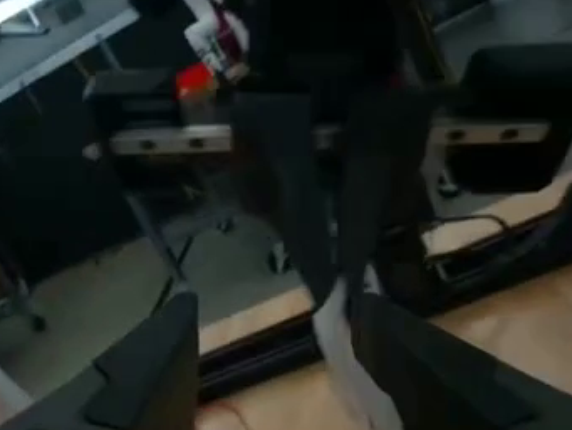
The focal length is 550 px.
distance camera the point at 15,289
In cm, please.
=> 378.1 centimeters.
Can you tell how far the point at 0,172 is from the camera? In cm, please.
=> 435.2 centimeters.
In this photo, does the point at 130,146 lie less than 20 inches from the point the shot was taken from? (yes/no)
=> Yes.
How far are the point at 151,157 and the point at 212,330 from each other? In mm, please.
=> 514 millimeters.
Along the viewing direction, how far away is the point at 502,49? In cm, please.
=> 20.6 centimeters.
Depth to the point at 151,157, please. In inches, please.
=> 8.9 inches.
